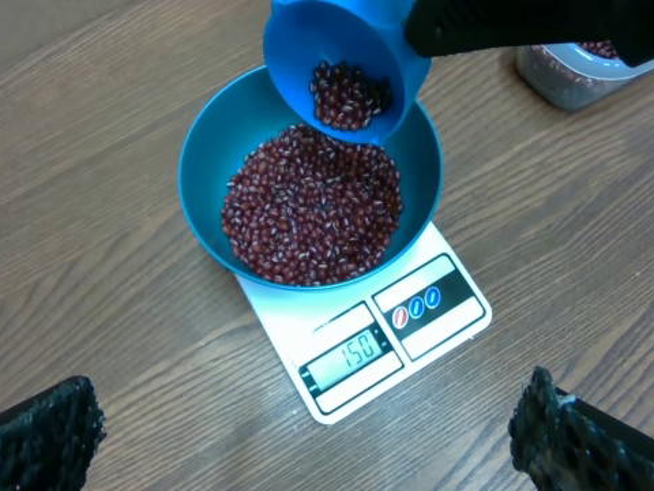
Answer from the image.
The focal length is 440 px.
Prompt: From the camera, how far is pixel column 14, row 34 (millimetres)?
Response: 465 mm.

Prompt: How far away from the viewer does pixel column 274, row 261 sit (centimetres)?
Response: 29.7 cm.

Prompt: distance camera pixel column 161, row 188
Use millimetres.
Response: 392 mm.

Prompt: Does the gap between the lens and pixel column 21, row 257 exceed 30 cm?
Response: Yes.

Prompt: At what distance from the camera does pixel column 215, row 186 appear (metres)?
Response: 0.321 m.

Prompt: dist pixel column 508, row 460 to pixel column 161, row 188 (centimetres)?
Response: 34.9 cm.

